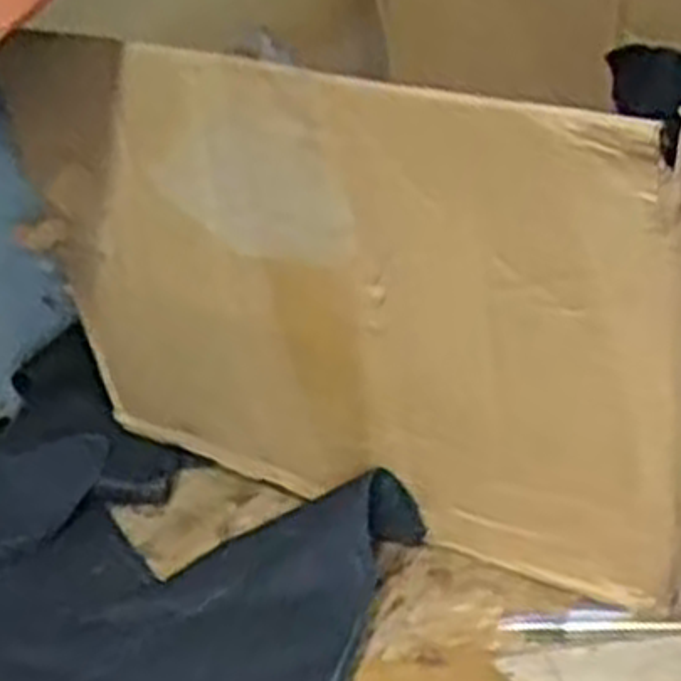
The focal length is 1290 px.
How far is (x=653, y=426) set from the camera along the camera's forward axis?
49.7 centimetres

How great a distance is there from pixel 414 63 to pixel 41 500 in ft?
1.238

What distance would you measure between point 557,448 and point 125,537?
0.247 m

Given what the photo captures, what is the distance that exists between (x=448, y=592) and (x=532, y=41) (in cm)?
37.3

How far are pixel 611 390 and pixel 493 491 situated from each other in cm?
9.6

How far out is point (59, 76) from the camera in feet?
1.980

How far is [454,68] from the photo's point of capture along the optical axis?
33.09 inches

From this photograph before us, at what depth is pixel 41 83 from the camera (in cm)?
61.6

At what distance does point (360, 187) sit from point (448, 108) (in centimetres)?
6.3

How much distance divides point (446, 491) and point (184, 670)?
138 mm

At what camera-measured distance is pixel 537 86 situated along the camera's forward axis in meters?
0.811

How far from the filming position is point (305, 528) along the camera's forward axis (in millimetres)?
606

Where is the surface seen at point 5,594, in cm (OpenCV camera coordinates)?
(-15.7, 12.0, 63.0)

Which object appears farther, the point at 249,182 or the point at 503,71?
the point at 503,71

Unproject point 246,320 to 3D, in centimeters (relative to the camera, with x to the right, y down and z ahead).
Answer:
(-4.3, -0.9, 60.8)

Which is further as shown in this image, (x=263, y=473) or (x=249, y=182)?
(x=263, y=473)

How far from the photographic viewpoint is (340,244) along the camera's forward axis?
535mm

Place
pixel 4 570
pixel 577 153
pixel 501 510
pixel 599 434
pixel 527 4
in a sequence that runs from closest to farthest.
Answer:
pixel 577 153
pixel 599 434
pixel 501 510
pixel 4 570
pixel 527 4

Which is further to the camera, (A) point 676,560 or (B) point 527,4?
(B) point 527,4

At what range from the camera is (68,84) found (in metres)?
0.603

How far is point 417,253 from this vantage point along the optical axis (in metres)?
0.513

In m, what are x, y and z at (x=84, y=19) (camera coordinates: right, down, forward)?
(-0.148, -0.187, 0.773)

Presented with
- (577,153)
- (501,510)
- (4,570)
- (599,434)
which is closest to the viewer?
(577,153)
